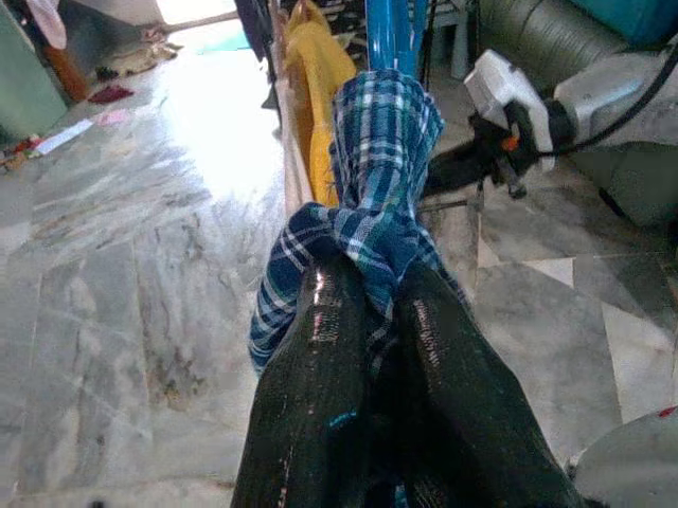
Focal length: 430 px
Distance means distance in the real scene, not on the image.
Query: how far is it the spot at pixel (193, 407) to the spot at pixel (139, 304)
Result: Measured point to point, the spot at pixel (193, 407) and the spot at pixel (139, 304) are 390 millimetres apart.
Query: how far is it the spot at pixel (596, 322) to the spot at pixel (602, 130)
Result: Measured point to point, the spot at pixel (596, 322) and the spot at pixel (602, 130) are 897 millimetres apart.
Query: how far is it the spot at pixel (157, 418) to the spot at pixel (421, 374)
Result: Measured point to point, the spot at pixel (157, 418) and the spot at pixel (421, 374) are 1106 millimetres apart.
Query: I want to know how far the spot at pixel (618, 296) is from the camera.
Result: The camera's distance to the spot at pixel (618, 296) comes out to 1102 millimetres.
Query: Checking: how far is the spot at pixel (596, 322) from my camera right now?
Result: The depth at the spot at pixel (596, 322) is 1063 millimetres.
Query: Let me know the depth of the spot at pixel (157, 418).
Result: The range from the camera to the spot at pixel (157, 418) is 1004 millimetres.
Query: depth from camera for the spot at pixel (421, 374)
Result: The camera sees the spot at pixel (421, 374) at a depth of 63 millimetres.
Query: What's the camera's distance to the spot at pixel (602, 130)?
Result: The camera sees the spot at pixel (602, 130) at a depth of 325 millimetres.
